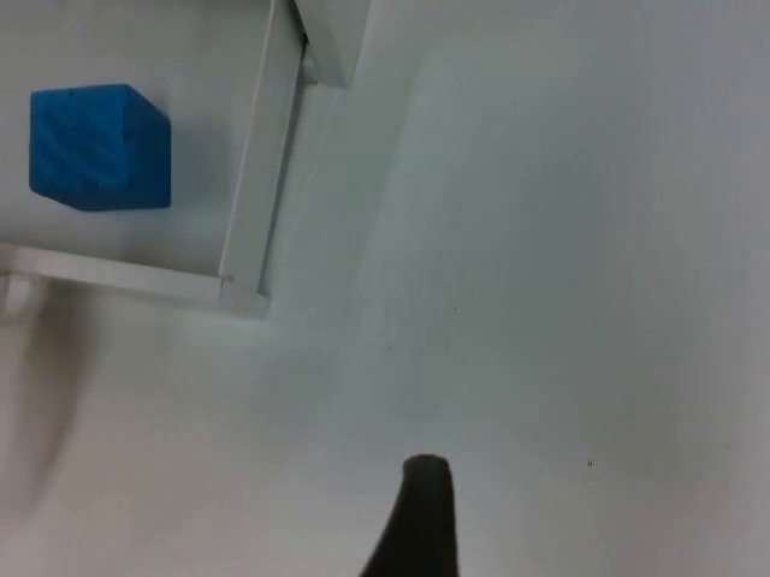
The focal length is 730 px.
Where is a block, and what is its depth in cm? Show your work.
Pixel: (98, 148)
Edges: (29, 147), (170, 147)
Apparent size = 170 - 29 = 141 px
Physical size: about 6.8 cm
Depth = focal length * physical size / apparent size = 730 * 6.8 / 141 = 35.2 cm
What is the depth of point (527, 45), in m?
0.415
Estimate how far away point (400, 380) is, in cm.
37.5
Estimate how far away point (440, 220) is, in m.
0.394
